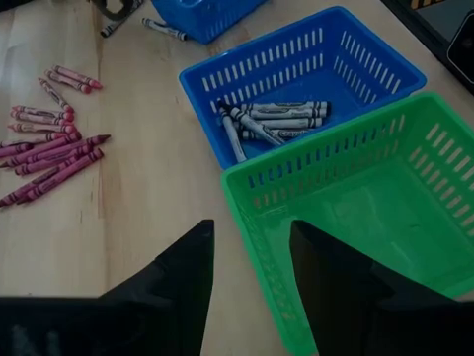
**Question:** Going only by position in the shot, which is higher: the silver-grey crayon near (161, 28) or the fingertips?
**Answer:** the silver-grey crayon near (161, 28)

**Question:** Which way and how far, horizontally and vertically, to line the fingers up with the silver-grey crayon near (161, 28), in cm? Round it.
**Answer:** left: 9, up: 10

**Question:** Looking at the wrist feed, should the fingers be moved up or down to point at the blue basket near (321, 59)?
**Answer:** up

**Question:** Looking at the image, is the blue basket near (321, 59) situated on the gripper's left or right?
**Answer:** right

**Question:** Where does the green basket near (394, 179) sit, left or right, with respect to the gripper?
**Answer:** right

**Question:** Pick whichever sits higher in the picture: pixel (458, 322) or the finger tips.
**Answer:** the finger tips

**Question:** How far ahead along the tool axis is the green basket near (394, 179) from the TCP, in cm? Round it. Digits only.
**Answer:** 13

